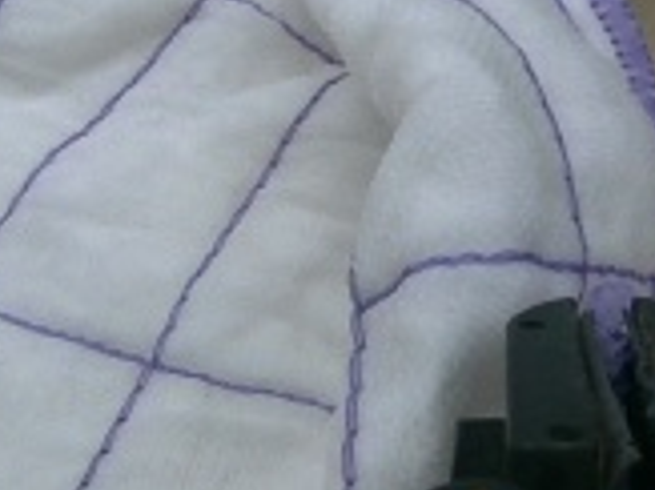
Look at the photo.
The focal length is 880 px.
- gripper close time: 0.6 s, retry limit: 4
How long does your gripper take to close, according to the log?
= 0.6 s
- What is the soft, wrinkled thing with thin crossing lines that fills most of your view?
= A piece of cloth
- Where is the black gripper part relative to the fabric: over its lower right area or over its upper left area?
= Over its lower right area
- Depth reading at point [580, 70]? I need it in cm. Leave out the unit.
= 16.1
- Looking at this photo, what's the depth of the cloth seen at [86, 230]? I need it in cm. Leave out the unit.
= 19.5
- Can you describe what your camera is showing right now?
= A rumpled white cloth with purple stitched lines and a purple edge fills the view, with part of a black gripper at the lower right.
